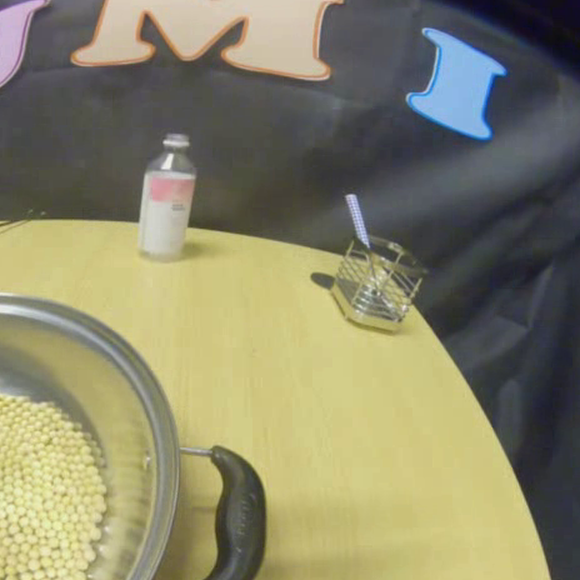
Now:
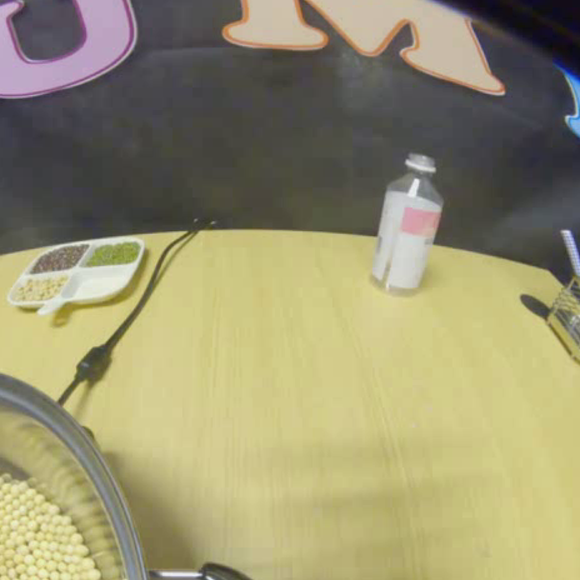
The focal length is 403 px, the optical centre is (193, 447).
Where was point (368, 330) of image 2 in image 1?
[95, 282]
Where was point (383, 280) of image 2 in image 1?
[142, 248]
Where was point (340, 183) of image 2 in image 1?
hidden
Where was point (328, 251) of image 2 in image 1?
[120, 235]
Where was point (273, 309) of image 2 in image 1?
[29, 269]
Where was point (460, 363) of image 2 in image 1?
[173, 306]
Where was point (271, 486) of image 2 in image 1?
out of view
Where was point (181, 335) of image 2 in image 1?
out of view
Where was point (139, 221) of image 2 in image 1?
out of view
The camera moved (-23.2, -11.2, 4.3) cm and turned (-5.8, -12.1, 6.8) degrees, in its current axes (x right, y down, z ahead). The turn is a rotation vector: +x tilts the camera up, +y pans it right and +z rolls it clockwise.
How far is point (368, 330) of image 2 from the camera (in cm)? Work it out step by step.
In image 1: (95, 282)
Lens distortion: too large to triangulate
Estimated depth ≈ 37.2 cm
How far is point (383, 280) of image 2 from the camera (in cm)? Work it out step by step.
In image 1: (142, 248)
Lens distortion: too large to triangulate
Estimated depth ≈ 40.3 cm
